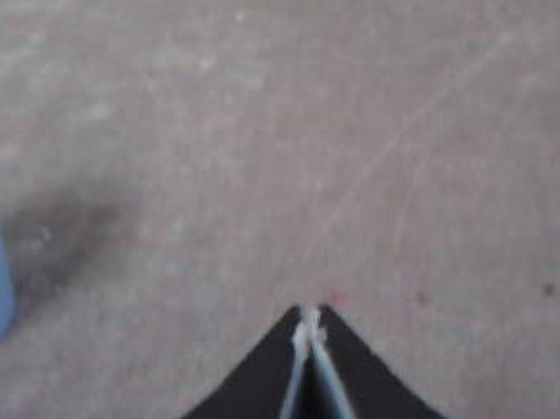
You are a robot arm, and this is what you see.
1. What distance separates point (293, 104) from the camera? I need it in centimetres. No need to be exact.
46
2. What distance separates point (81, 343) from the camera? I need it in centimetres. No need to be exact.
32
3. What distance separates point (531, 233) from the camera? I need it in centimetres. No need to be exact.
33
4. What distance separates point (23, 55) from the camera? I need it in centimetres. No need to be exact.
57
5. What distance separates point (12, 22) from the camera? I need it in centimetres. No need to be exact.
63
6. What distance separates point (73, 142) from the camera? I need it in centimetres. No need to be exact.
45
